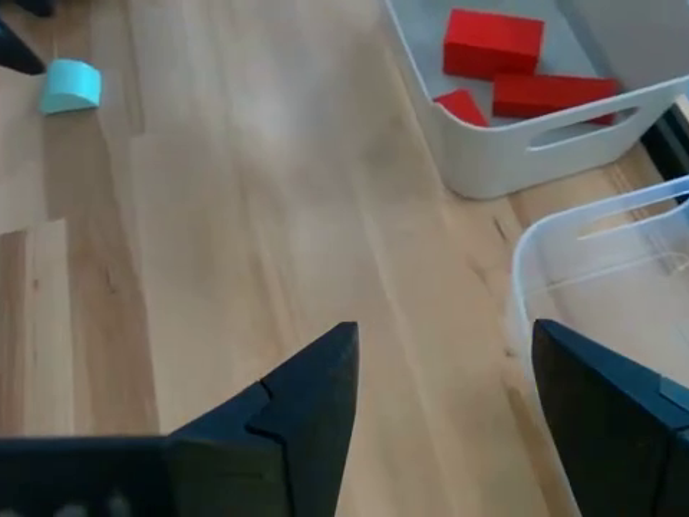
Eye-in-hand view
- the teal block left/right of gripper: Left.
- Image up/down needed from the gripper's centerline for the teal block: Up.
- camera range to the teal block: 31.0 cm.
